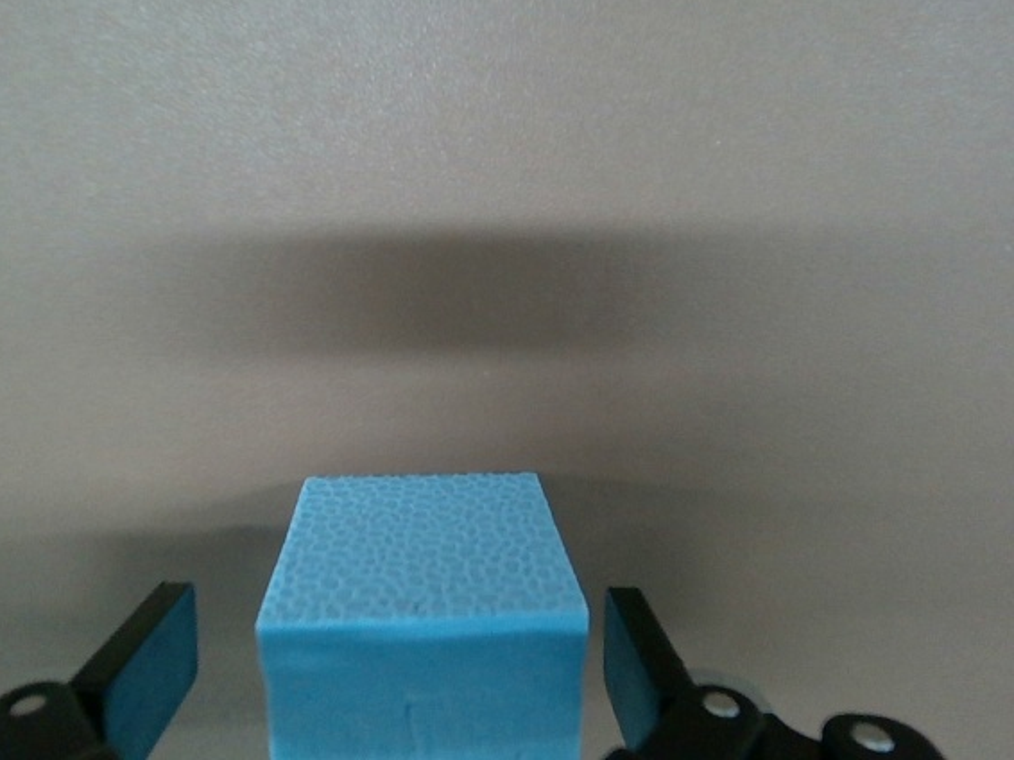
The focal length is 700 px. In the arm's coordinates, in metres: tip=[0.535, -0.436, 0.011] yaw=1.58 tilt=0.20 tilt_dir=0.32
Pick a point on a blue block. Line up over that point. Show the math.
Blue block: pixel (423, 619)
Going straight down, the gripper lands at: (402, 600)
Gap right in the picture ≈ 0.004 m
Gap up in the picture ≈ 0.022 m, ignoring height (the point only appears below the landing spot because of the viewpoint)
Picture right, in the arm's axes = (cos(yaw), sin(yaw)) = (cos(1.58), sin(1.58)) = (-0.009, 1.000)
Picture up, in the arm's axes = (-sin(yaw), cos(yaw)) = (-1.000, -0.009)
Move = gap right × picture right + gap up × picture up = 0.004 × (-0.009, 1.000) + 0.022 × (-1.000, -0.009) = (-0.022, 0.004) m
Target = tip + move = (0.535, -0.436) + (-0.022, 0.004) = (0.513, -0.432) m
Distance to move = √((-0.022)² + 0.004²) = 0.022 m
Lined up to begin with (within 0.02 m)? 0.022 ≥ 0.02, so no
